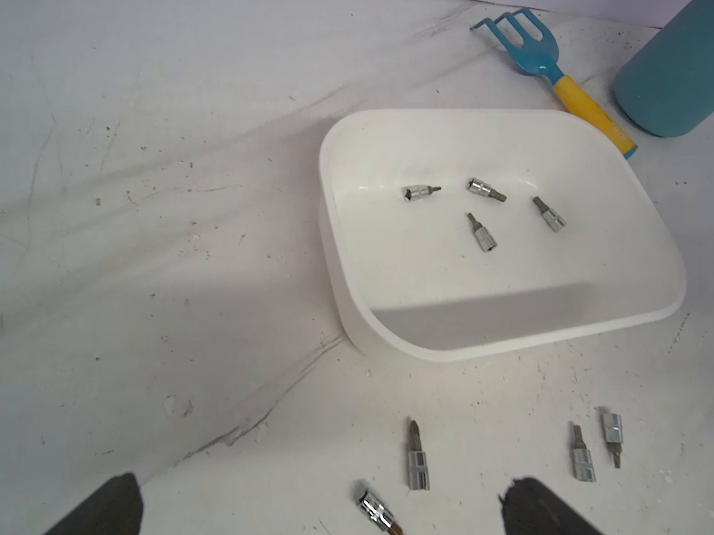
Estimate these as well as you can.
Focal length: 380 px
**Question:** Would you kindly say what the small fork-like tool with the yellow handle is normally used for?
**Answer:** A tool like that is normally used for loosening or raking soil in a garden or in play.

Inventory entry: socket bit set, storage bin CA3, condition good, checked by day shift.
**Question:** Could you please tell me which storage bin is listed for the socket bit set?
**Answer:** The socket bit set is listed in storage bin CA3.

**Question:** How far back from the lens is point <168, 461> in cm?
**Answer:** 20.1 centimeters

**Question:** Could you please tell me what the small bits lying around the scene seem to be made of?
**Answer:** They seem to be made of metal.

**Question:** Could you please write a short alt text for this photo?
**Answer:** A white tub holding a few small metal bits sits on a marked pale surface, with more bits lying nearby and a blue and yellow hand fork behind it.

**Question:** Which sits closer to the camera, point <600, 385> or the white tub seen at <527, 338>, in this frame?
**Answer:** the white tub seen at <527, 338>

